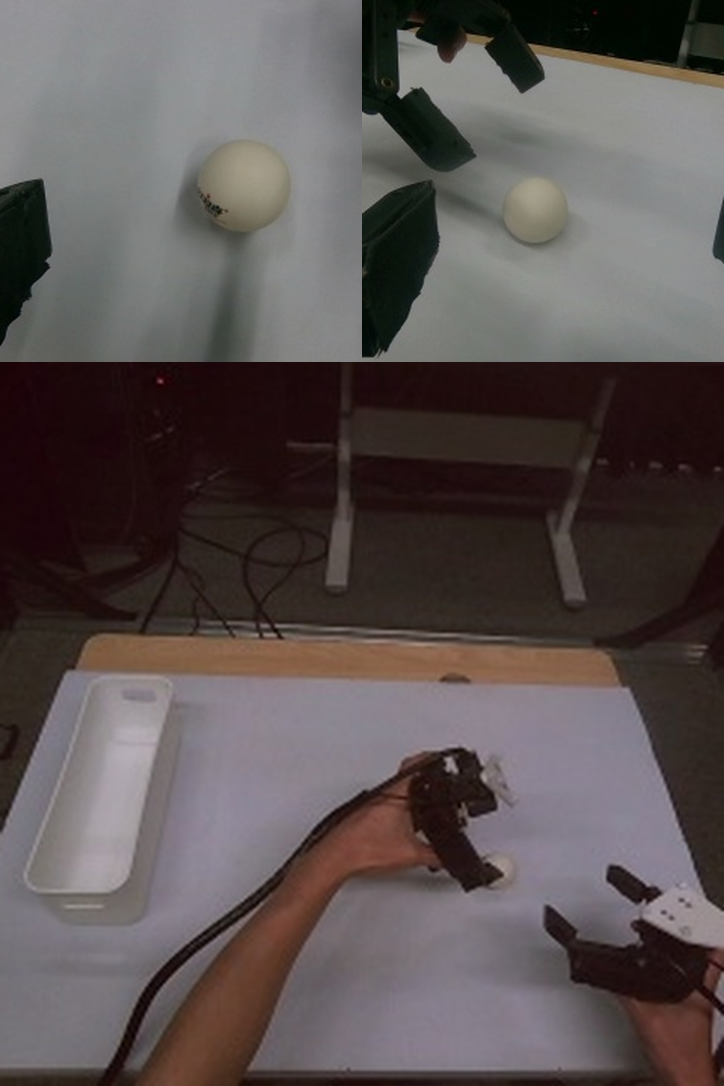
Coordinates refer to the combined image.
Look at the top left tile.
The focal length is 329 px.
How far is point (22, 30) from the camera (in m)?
0.196
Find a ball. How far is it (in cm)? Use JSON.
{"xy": [243, 186], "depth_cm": 12.7}
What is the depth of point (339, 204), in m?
0.162
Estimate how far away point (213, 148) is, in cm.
17.2
